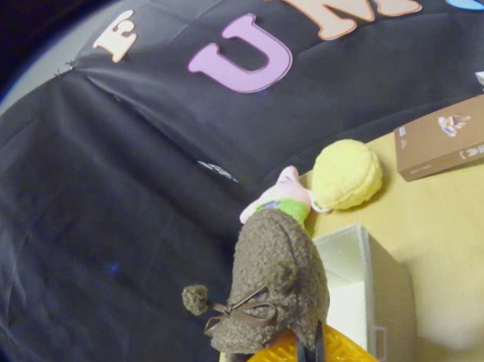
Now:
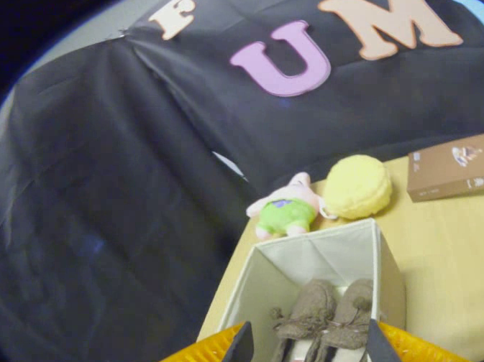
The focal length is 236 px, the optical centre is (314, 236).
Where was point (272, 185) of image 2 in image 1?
[264, 182]
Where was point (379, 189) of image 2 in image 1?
[367, 176]
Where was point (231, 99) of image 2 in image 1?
[200, 106]
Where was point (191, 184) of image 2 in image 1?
[182, 198]
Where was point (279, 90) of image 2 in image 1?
[246, 87]
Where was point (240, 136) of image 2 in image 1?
[219, 140]
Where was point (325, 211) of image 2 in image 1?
[317, 205]
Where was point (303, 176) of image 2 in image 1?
[290, 170]
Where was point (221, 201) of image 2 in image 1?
[216, 209]
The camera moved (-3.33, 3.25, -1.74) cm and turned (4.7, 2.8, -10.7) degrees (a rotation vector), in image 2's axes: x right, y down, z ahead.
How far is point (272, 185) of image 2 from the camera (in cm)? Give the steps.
In image 1: (264, 182)
Lens distortion: too large to triangulate
Depth by eye ≈ 102.1 cm
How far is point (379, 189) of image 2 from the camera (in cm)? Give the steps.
In image 1: (367, 176)
Lens distortion: too large to triangulate
Depth by eye ≈ 47.2 cm
